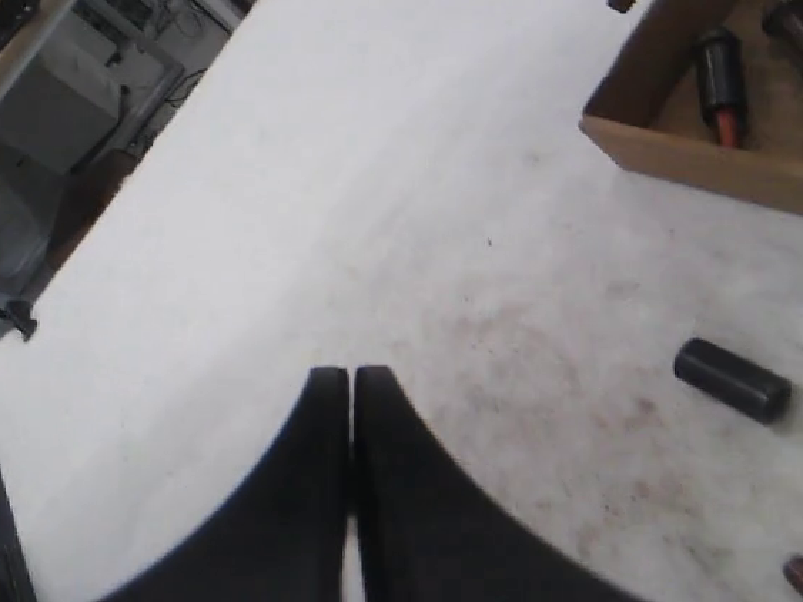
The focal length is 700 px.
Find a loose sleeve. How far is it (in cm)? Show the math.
Position in the image: (732, 378)
Endpoints: (721, 402), (743, 359)
Size in pixels = √((743 − 721)² + (402 − 359)²) = 48 px
Actual size ≈ 1.7 cm
Depth = focal length × actual size / size in pixels = 700 × 1.7 / 48 = 24.8 cm
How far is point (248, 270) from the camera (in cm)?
49.5
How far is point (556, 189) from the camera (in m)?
0.35
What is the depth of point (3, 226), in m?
3.21
